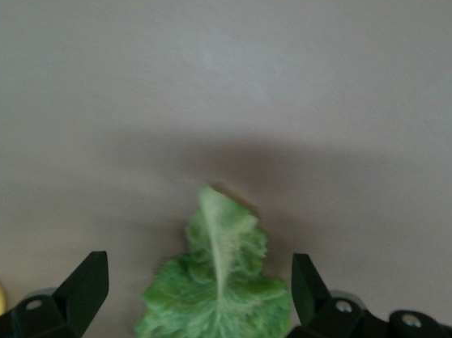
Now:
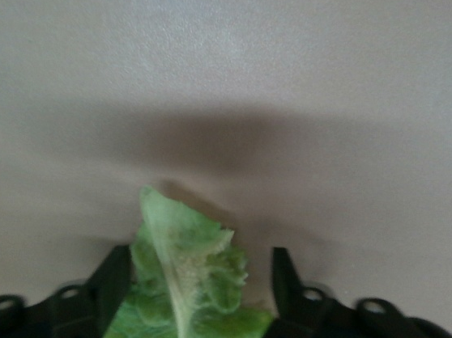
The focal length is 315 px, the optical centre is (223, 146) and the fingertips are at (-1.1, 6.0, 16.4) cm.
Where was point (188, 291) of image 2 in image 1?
[226, 257]
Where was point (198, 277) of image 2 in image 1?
[233, 248]
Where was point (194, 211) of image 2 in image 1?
[233, 201]
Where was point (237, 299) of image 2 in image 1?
[259, 266]
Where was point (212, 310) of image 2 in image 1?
[241, 273]
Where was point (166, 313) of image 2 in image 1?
[209, 274]
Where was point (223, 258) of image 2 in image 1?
[250, 236]
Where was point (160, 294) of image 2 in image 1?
[205, 261]
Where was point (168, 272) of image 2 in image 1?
[214, 243]
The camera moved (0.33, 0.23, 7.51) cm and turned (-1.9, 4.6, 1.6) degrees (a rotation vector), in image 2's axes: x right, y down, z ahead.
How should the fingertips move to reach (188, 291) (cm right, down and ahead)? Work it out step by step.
Match in image 1: (226, 257)
Lens distortion: small
Corrected for the turn = (226, 257) rotated by (1.9, -4.6, -1.6) degrees = (204, 246)
Parallax in y = 246 - 291 = -45 px
Pixels from centre = 246 - 146 = 100 px
Depth = (focal length · move down - pixels from centre · move ahead) / parallax = (315 · 0.23 - 100 · 7.51) / (-45) = (72.45 - 751) / (-45) = -678.55 / (-45) = 15.1 cm
Right of the camera ≈ -1.7 cm
Down from the camera ≈ 7.1 cm
From the fingertips = (right, down, depth) - fingertips = (-1.7, 7.1, 15.1) - (-1.1, 6.0, 16.4) = (-0.6, 1.1, -1.3) cm
Between the fingers? yes
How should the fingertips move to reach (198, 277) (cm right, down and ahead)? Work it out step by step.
Match in image 1: (233, 248)
Lens distortion: small
Corrected for the turn = (233, 248) rotated by (1.9, -4.6, -1.6) degrees = (210, 237)
Parallax in y = 237 - 277 = -40 px
Pixels from centre = 237 - 146 = 91 px
Depth = (focal length · move down - pixels from centre · move ahead) / parallax = (315 · 0.23 - 91 · 7.51) / (-40) = (72.45 - 683.41) / (-40) = -610.96 / (-40) = 15.3 cm
Right of the camera = (x - centre x) · depth / focal length = (198 - 223) · 15.3 / 315 = -1.2 cm
Down from the camera = (y - centre y) · depth / focal length = (277 - 146) · 15.3 / 315 = 6.4 cm
From the fingertips = (right, down, depth) - fingertips = (-1.2, 6.4, 15.3) - (-1.1, 6.0, 16.4) = (-0.1, 0.4, -1.1) cm
Between the fingers? yes
